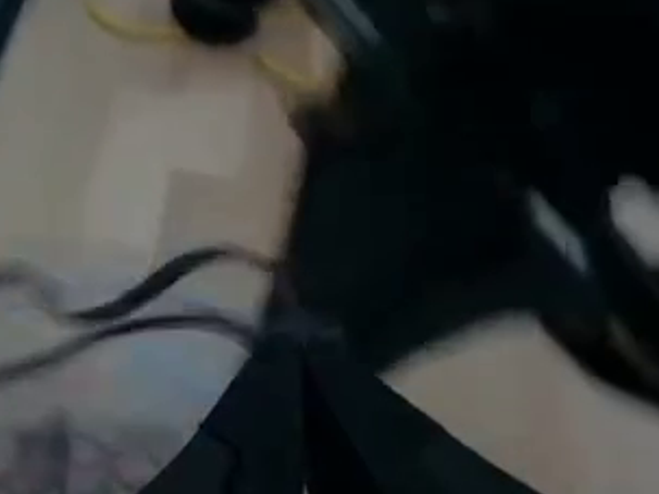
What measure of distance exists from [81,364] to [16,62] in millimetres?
216

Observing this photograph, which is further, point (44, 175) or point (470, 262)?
point (44, 175)

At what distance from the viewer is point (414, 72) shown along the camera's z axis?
0.450 ft

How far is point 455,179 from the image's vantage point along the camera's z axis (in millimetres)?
141

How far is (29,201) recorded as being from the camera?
14.83 inches

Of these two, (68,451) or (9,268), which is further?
(9,268)

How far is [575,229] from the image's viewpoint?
0.149 metres

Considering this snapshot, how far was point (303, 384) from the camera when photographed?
86mm

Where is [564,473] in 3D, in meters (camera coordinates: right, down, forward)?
(0.121, 0.119, 0.391)

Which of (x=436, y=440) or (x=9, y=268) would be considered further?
(x=9, y=268)

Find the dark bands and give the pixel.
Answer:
(44, 338)

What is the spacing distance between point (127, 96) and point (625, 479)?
1.195ft

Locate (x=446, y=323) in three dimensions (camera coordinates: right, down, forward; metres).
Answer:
(0.024, 0.016, 0.152)

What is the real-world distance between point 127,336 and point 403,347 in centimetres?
23.4

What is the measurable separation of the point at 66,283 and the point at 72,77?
0.155 m

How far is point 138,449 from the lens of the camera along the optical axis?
0.323 m

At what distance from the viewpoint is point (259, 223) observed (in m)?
0.420

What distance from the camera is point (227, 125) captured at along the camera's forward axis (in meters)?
0.455
